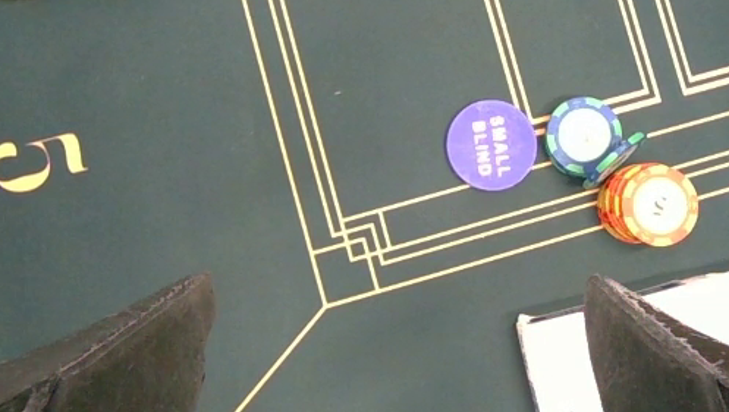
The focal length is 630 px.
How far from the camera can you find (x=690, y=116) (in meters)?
0.322

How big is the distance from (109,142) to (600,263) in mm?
260

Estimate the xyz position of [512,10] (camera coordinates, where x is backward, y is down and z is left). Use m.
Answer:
(-0.326, -0.104, -0.079)

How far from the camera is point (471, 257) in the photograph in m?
0.324

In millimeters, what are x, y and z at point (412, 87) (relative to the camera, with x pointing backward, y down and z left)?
(-327, -62, -26)

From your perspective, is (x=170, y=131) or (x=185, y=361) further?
(x=170, y=131)

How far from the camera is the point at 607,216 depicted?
312 millimetres

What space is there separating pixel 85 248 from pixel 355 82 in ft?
0.520

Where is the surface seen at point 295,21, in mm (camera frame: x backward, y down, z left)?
(-330, -96, 35)

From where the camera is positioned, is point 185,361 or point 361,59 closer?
point 185,361

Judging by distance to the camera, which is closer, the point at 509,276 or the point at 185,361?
the point at 185,361

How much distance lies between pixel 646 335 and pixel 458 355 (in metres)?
0.226

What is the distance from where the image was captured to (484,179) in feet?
1.053

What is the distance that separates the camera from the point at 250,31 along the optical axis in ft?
1.083

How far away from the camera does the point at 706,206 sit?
320mm

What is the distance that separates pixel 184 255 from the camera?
0.328 meters

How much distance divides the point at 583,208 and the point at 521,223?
0.112 ft

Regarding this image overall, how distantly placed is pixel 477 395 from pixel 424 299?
0.184 ft

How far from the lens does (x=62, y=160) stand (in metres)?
0.332

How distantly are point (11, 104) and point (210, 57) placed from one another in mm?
101

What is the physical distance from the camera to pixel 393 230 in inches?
12.80
